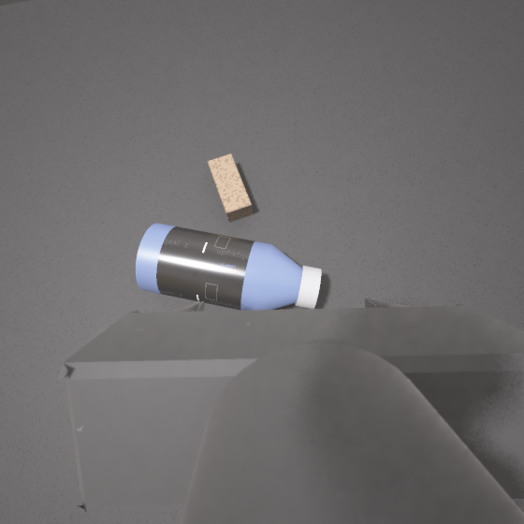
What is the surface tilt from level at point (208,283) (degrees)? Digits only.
38
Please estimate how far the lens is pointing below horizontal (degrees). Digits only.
73
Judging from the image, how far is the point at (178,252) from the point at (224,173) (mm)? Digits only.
91
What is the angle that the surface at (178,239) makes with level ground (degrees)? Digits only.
24
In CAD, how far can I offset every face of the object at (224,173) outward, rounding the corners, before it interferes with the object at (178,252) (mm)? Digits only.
24
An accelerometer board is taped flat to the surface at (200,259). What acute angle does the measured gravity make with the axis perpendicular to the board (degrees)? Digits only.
4
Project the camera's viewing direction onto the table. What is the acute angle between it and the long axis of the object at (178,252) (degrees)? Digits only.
76
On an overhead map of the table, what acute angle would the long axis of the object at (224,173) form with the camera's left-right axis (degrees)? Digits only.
70
